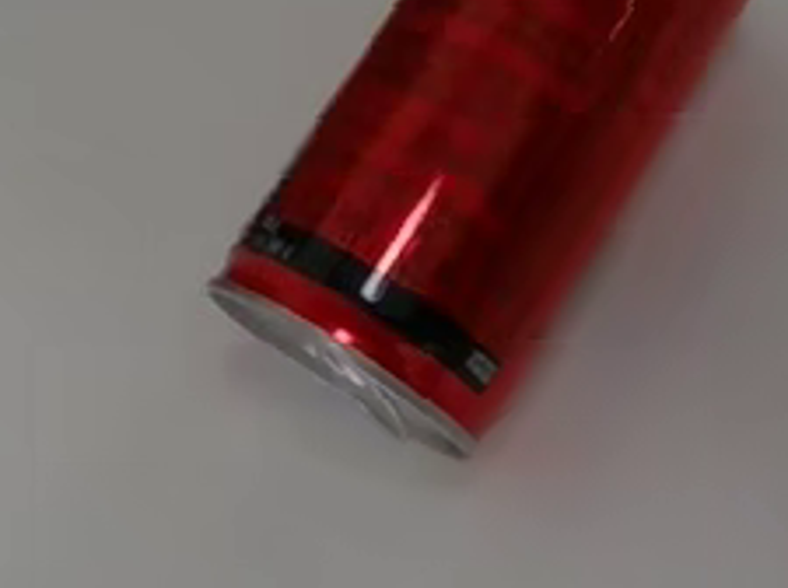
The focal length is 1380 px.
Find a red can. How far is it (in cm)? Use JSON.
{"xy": [436, 225], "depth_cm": 20.6}
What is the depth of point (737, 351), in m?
0.227
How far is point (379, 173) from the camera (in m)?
0.210
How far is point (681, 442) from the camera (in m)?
0.223
